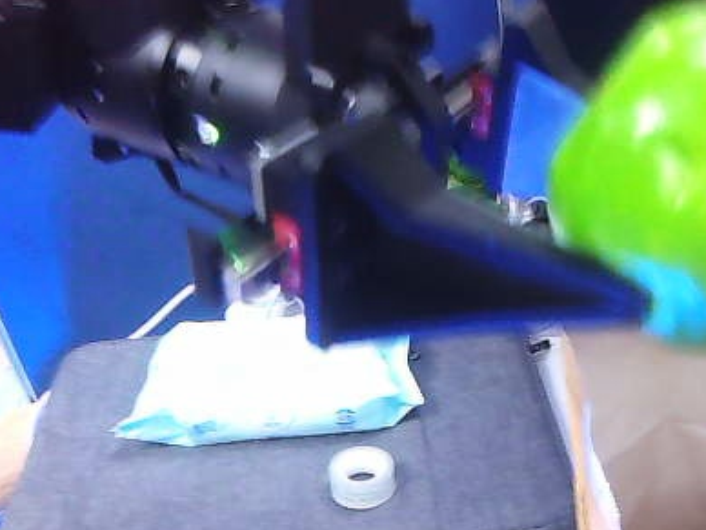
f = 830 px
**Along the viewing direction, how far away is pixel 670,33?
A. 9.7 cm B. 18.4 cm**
B

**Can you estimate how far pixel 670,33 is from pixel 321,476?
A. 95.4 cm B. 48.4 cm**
B

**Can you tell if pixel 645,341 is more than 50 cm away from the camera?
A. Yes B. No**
B

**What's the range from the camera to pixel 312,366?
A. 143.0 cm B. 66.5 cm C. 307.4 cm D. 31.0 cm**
B

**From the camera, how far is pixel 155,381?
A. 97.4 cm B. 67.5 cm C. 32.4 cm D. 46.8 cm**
B

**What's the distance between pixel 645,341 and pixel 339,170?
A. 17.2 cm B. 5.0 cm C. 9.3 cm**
A

